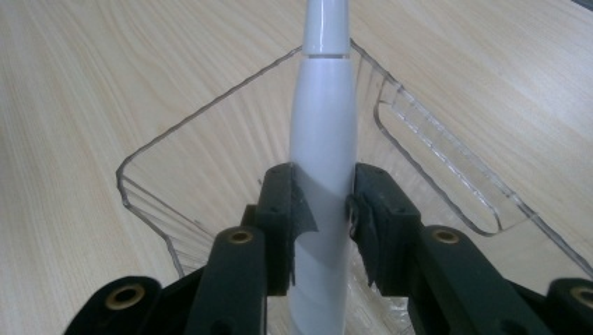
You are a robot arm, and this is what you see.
In the actual world, the white electric toothbrush at 322,152 is how far from the spot at pixel 140,267? 16.4 cm
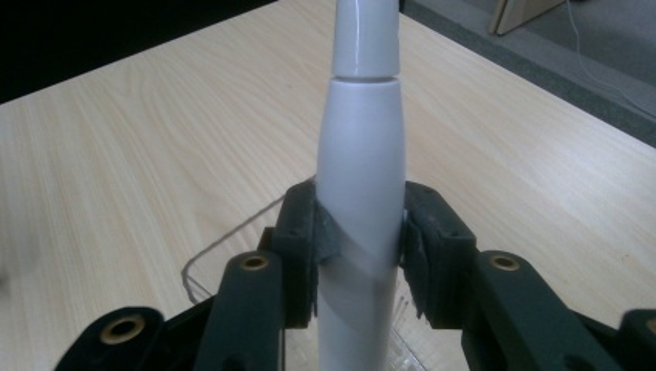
In the actual world, the spot at pixel 373,112 is how far from the white handle at 361,146? 0.9 cm
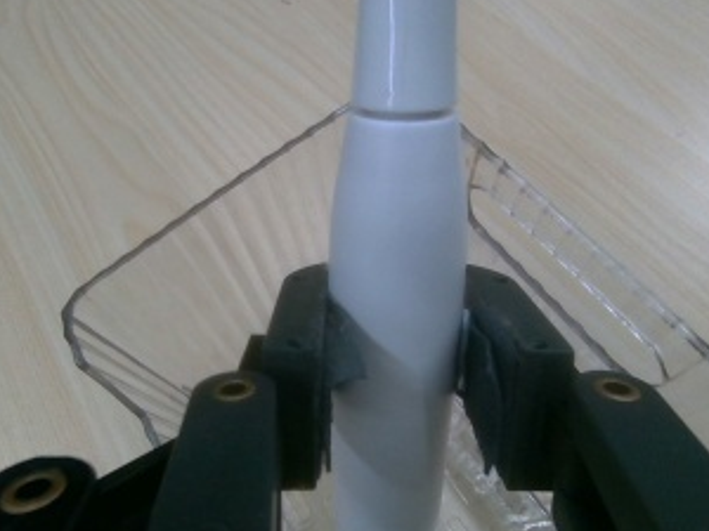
In the actual world, the spot at pixel 556,466 is how far from the toothbrush at 398,282? 3.6 cm
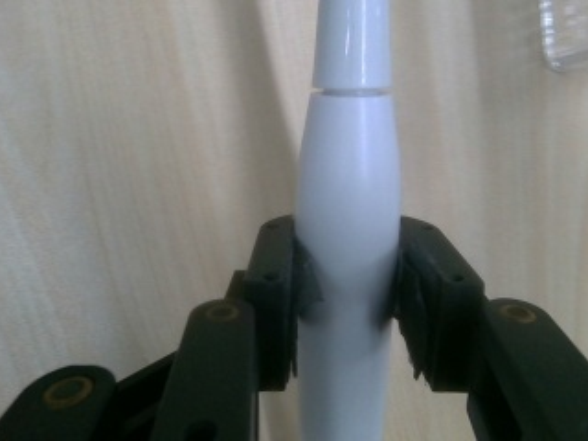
In the actual world, the slim white plastic pen-like stick at 346,184 is how far from the spot at pixel 208,105? 6.6 cm
